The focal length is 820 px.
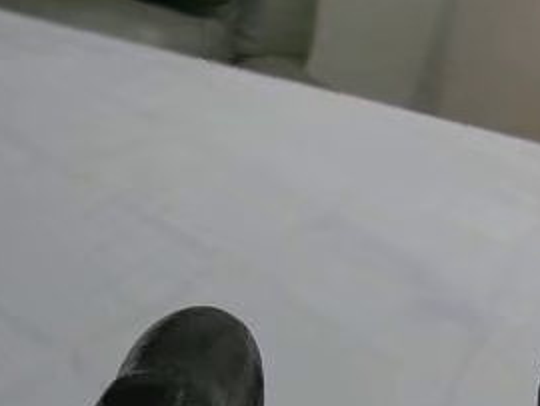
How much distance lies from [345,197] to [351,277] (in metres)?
0.120

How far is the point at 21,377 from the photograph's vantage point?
0.258 meters

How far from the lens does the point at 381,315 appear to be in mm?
370

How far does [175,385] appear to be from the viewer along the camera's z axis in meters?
0.077

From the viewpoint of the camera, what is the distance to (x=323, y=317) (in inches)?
13.85

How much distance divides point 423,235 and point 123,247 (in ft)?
0.658

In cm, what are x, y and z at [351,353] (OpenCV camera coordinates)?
(3.4, 6.2, 33.0)

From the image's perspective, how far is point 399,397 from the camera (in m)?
0.308

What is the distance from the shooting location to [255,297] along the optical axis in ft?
1.157

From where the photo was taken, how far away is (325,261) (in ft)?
1.342

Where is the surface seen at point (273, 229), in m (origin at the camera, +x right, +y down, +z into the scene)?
(0.002, 0.014, 0.429)

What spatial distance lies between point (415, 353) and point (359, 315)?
0.032 metres

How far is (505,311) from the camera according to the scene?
416 millimetres

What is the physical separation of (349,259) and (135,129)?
17.1cm

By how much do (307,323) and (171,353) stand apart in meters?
0.257

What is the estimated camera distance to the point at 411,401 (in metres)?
0.307

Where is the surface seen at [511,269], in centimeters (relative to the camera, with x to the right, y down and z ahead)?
(14.6, 4.0, 48.0)
